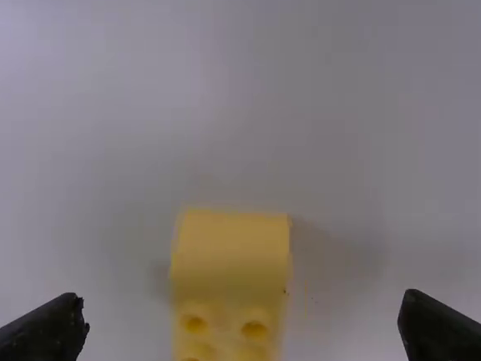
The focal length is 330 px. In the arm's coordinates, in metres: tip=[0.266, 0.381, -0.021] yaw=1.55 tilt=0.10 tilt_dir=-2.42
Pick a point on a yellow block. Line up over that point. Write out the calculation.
Yellow block: pixel (230, 278)
Spot straight below the gripper: (241, 310)
Gap right in the picture ≈ -0.001 m
Gap up in the picture ≈ 0.016 m
Picture right, in the arm's axes = (cos(yaw), sin(yaw)) = (cos(1.55), sin(1.55)) = (0.021, 1.000)
Picture up, in the arm's axes = (-sin(yaw), cos(yaw)) = (-1.000, 0.021)
Move = gap right × picture right + gap up × picture up = -0.001 × (0.021, 1.000) + 0.016 × (-1.000, 0.021) = (-0.016, -0.001) m
Target = tip + move = (0.266, 0.381) + (-0.016, -0.001) = (0.250, 0.380) m
Length of the move = √((-0.016)² + (-0.001)²) = 0.016 m
Lined up before moving (within 0.02 m)? 0.016 < 0.02, so yes
